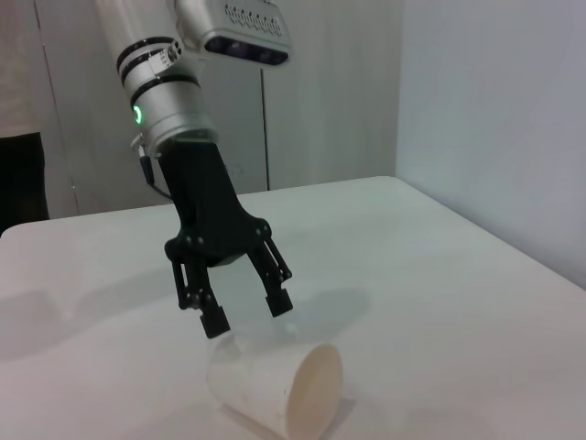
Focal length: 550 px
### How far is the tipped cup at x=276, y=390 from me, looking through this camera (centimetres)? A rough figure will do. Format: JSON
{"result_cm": 41}

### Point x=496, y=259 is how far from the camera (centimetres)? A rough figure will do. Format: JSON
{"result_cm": 73}

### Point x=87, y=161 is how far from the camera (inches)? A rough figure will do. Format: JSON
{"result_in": 75}

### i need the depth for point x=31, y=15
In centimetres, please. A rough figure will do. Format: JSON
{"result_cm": 172}

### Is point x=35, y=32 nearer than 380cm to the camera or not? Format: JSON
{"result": true}

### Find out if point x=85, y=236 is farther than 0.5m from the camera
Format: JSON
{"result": true}

